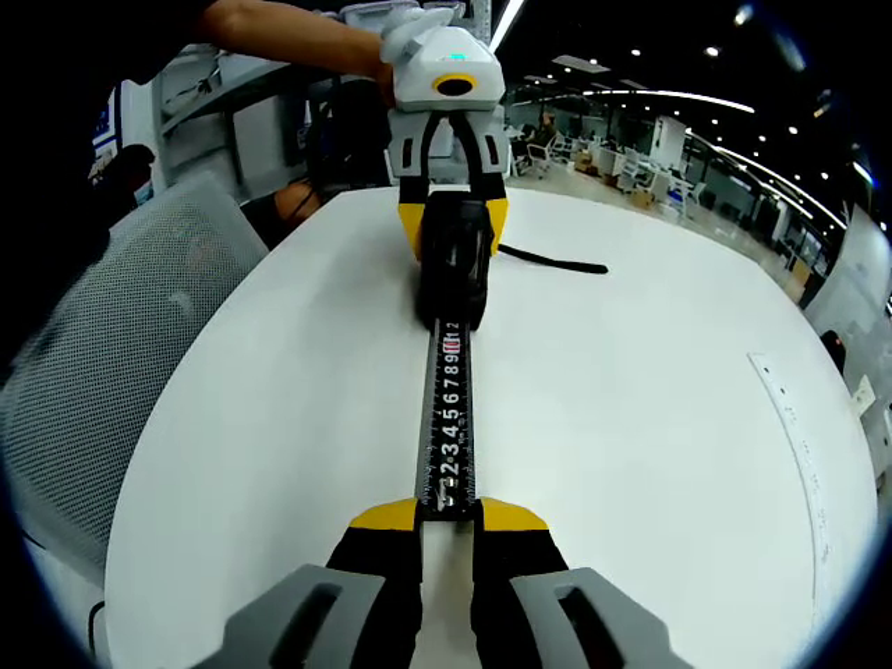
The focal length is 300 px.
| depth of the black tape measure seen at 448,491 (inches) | 4.8 |
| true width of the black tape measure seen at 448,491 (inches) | 1.0 |
